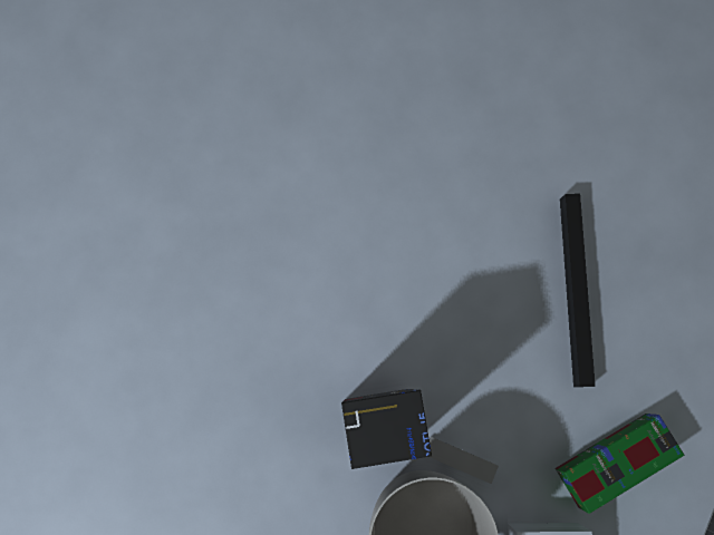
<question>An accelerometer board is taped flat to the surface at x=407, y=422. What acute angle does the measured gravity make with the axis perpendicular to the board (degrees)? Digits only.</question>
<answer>0</answer>
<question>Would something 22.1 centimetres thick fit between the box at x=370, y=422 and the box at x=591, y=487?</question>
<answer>no</answer>
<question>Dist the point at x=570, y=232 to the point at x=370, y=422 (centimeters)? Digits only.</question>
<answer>26.7</answer>
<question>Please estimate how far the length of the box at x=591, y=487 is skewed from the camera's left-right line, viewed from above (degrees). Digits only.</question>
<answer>30</answer>
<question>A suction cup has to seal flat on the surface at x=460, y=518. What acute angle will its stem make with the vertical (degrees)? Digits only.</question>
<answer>0</answer>
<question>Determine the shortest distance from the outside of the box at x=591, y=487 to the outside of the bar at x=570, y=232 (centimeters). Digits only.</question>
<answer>4.3</answer>
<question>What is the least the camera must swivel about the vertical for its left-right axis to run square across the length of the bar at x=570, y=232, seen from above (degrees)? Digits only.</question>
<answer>0</answer>
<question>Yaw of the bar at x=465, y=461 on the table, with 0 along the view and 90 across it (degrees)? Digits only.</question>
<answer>66</answer>
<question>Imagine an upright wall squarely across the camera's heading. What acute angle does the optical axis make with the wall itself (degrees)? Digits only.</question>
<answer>9</answer>
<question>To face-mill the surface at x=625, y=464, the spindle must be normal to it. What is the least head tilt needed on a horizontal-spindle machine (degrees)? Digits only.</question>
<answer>90</answer>
